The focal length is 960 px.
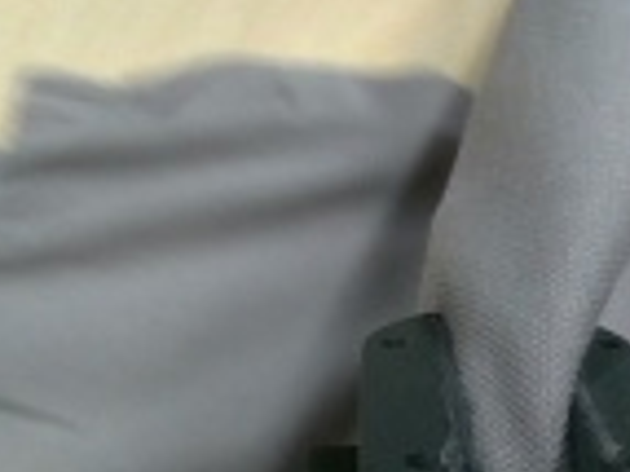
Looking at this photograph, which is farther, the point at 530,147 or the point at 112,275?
the point at 112,275

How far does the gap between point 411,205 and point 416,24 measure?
3.24 inches

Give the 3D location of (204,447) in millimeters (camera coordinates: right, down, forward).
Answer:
(-26, 51, 228)

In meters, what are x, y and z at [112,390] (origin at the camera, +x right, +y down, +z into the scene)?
(-0.049, 0.038, 0.237)

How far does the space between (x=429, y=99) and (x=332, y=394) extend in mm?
104

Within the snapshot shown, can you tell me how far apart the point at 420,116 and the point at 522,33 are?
0.534ft

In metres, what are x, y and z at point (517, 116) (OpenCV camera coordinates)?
(0.023, -0.013, 0.109)

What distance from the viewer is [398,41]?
1.049ft

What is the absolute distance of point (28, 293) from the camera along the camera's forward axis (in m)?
0.253

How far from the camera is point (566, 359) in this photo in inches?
3.51

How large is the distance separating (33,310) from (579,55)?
17.7cm

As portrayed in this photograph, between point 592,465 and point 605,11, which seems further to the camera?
point 605,11

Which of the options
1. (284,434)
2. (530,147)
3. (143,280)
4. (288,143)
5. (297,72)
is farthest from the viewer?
(297,72)

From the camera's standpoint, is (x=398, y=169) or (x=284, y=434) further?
(x=398, y=169)

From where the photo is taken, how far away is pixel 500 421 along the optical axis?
0.293 feet

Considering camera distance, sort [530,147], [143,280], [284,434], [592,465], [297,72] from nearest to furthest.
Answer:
1. [592,465]
2. [530,147]
3. [284,434]
4. [143,280]
5. [297,72]

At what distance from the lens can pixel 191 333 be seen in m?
0.245

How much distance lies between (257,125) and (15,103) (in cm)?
7.9

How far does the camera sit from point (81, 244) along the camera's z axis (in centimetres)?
26.1

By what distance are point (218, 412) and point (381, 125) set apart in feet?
0.332

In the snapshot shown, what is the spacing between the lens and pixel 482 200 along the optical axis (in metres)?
0.103

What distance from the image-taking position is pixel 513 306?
0.093 metres

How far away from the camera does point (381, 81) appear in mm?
300
